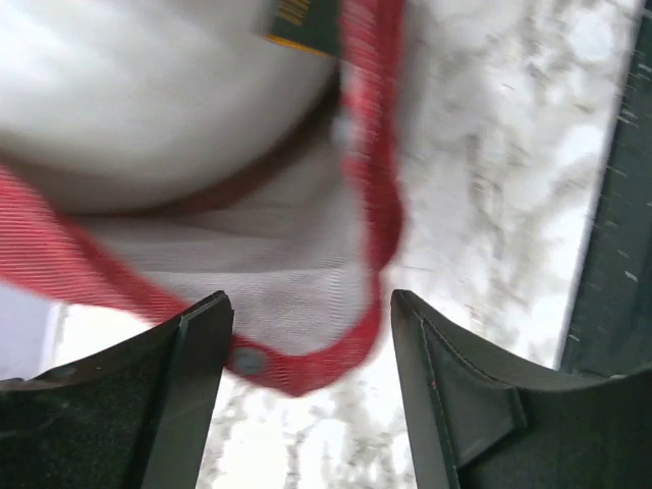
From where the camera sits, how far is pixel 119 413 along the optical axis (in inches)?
2.74

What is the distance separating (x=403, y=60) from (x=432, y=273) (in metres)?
0.236

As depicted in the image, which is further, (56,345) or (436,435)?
(56,345)

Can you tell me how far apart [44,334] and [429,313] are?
78.9 cm

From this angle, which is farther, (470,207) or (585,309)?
(470,207)

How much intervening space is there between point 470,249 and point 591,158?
0.423 feet

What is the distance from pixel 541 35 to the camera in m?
0.376

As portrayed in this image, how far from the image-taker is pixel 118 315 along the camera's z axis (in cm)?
60.5

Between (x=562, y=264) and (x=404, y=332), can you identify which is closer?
(x=404, y=332)

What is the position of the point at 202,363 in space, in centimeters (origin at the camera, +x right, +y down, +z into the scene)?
(-3.7, 3.2, 11.4)

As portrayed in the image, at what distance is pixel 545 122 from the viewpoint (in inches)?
14.44

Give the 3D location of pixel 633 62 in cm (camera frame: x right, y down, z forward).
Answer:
(26.1, -16.1, 34.0)

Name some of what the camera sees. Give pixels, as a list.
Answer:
- pillow (153,92)

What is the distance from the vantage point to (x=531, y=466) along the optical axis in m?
0.055

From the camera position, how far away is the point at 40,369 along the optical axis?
692mm

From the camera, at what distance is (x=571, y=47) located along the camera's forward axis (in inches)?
14.30

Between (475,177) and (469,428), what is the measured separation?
35.6 centimetres

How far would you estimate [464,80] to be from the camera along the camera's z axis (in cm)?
40.5
